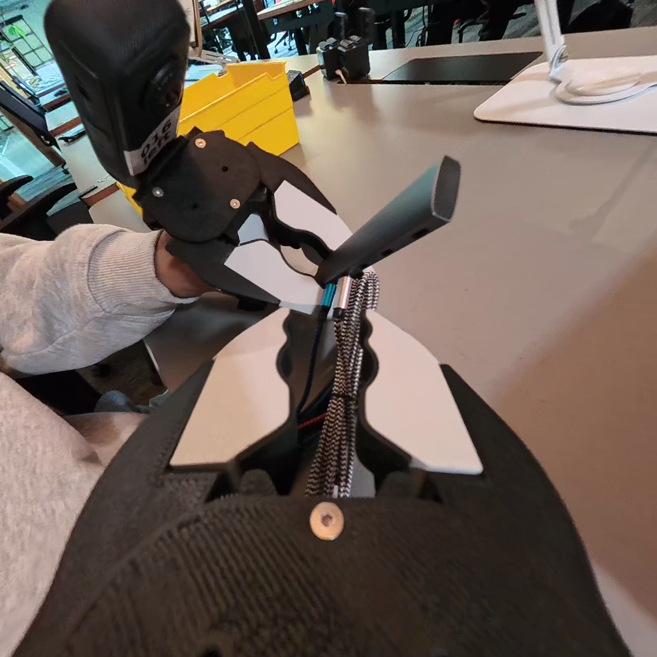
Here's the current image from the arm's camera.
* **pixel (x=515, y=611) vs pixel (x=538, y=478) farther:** pixel (x=538, y=478)
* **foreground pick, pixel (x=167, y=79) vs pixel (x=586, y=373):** pixel (x=167, y=79)
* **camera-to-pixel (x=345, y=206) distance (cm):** 33.2
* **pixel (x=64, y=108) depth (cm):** 172.5
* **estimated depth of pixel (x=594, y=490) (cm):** 13.4
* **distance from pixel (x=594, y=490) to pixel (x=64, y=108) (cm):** 279.2
